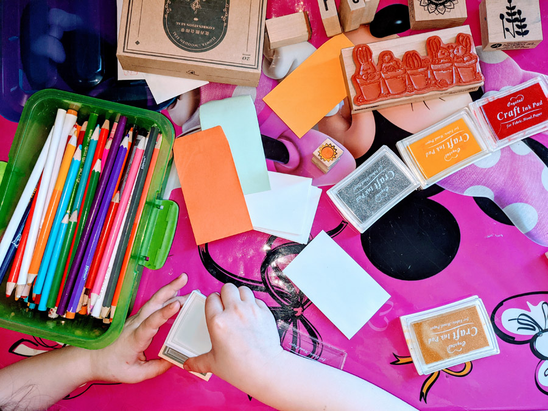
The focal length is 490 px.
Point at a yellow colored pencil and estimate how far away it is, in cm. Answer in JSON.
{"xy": [51, 210], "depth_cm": 40.6}
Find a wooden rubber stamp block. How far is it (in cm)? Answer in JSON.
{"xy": [411, 69], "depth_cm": 44.3}
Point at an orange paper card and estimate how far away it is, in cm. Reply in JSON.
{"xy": [210, 186], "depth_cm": 45.1}
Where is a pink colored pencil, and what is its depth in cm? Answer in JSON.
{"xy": [117, 221], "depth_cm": 41.2}
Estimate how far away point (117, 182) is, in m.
0.417
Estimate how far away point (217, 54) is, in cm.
43.6
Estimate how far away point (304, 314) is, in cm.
44.6
